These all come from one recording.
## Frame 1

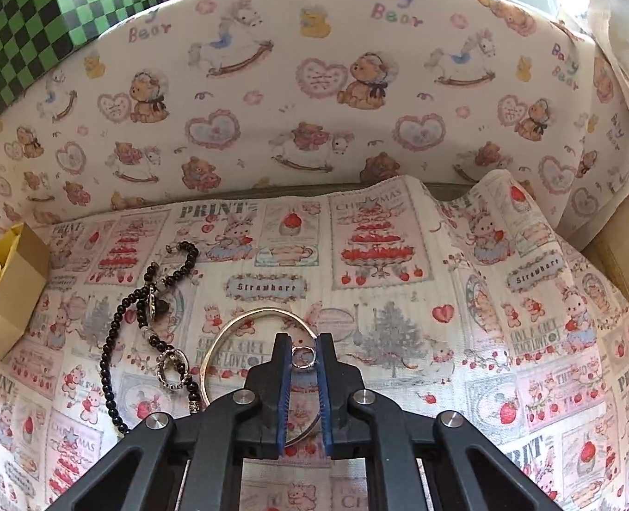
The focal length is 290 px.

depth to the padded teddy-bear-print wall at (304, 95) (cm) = 15
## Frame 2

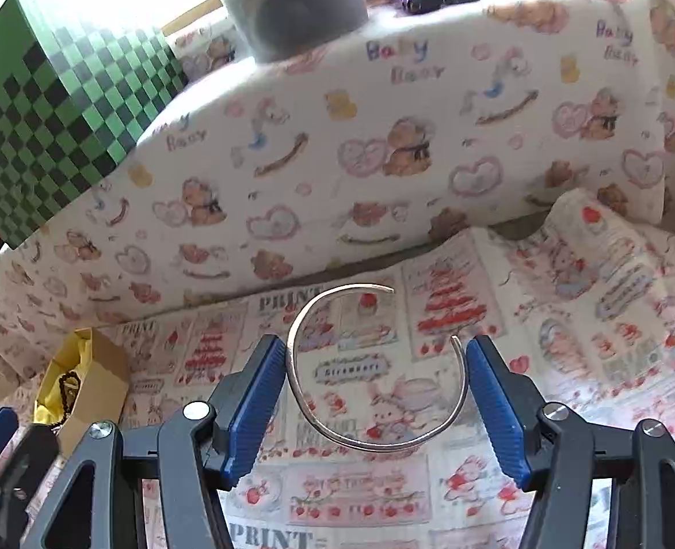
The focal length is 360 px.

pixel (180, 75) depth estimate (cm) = 24
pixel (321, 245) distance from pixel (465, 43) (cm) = 16
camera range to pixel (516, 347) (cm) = 16
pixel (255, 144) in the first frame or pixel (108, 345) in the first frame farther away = pixel (255, 144) in the first frame
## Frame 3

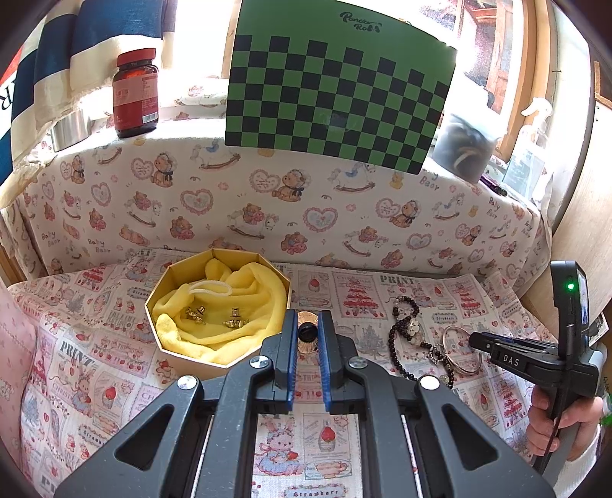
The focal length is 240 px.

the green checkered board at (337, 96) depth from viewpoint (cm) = 14
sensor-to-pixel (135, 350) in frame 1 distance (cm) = 13
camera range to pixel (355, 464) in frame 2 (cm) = 16
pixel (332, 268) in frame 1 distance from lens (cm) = 15
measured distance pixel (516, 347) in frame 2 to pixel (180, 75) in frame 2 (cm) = 31
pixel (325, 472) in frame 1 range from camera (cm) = 9
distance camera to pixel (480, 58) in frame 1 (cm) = 12
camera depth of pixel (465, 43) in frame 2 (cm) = 14
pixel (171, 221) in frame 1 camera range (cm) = 19
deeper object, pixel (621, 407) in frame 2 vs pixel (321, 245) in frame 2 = pixel (321, 245) in frame 2
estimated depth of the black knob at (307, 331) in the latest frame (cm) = 11
